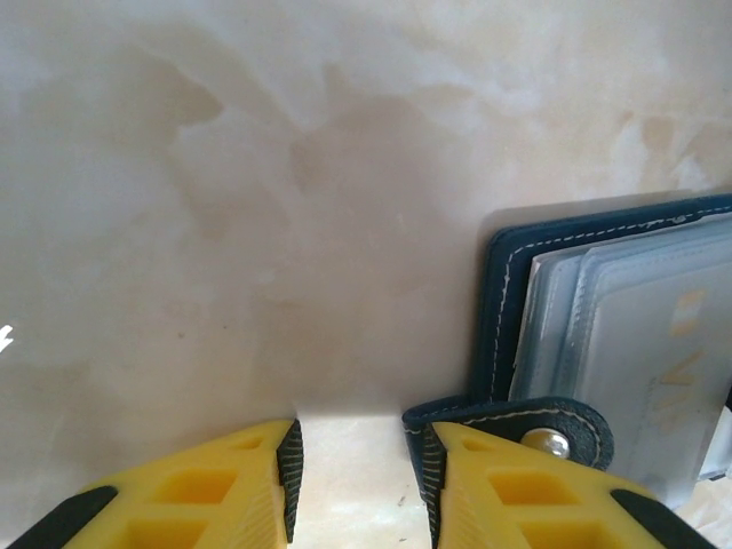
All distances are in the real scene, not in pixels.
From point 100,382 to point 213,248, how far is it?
0.097 ft

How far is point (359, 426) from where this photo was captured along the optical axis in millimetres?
98

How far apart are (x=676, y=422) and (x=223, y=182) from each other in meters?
0.129

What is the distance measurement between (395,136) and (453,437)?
0.177 ft

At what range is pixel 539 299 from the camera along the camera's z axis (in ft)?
0.294

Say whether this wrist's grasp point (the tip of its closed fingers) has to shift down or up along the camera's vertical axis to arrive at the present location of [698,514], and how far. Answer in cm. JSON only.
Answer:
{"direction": "down", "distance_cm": 6.2}

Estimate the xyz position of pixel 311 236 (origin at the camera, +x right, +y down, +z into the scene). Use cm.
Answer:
(-0.8, -0.7, 7.8)

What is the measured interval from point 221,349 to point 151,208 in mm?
27

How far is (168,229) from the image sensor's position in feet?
0.226

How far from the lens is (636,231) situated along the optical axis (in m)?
0.096

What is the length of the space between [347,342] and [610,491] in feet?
0.161

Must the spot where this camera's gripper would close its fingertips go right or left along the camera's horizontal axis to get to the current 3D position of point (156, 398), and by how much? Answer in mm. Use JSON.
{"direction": "left", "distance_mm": 37}

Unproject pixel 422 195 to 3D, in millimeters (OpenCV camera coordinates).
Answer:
(12, -15, 82)

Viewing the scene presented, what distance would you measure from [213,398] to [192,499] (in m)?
0.017

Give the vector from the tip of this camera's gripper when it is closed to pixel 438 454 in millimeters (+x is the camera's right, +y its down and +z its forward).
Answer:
(14, -2, -11)

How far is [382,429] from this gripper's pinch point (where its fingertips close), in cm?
0.9

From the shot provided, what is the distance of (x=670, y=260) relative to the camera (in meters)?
0.096

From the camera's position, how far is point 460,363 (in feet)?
0.333

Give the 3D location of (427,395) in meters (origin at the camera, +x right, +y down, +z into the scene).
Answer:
(0.016, 0.026, 0.102)

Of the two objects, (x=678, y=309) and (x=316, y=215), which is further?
(x=678, y=309)

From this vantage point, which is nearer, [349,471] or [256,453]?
[256,453]

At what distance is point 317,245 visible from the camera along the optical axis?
0.079 metres

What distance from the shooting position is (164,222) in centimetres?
6.8

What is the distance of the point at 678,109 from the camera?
0.312 ft
